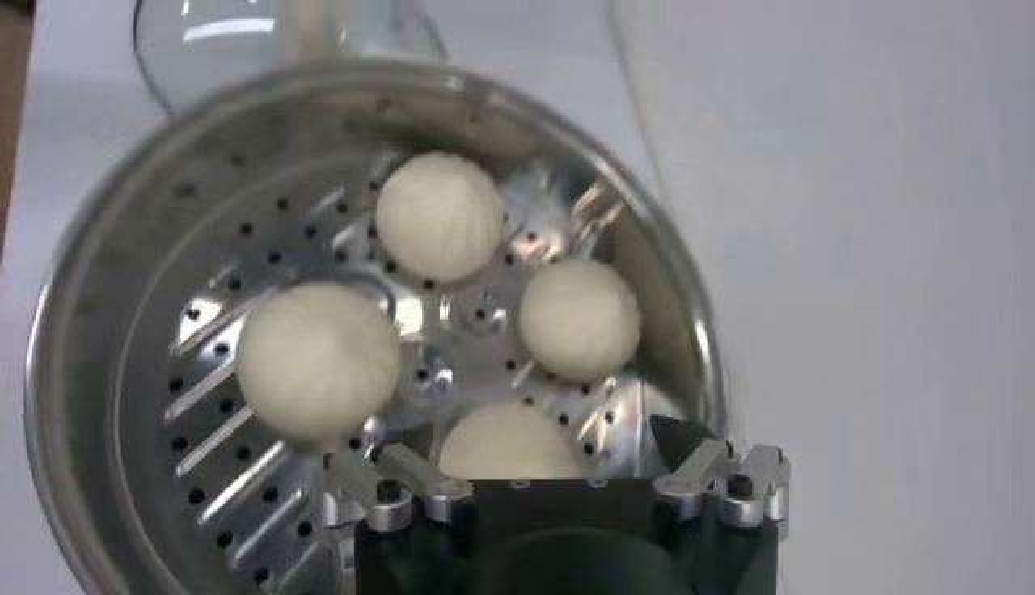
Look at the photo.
The physical width of the smooth cream-white baozi near 317,346 comes out to 7.1 centimeters.
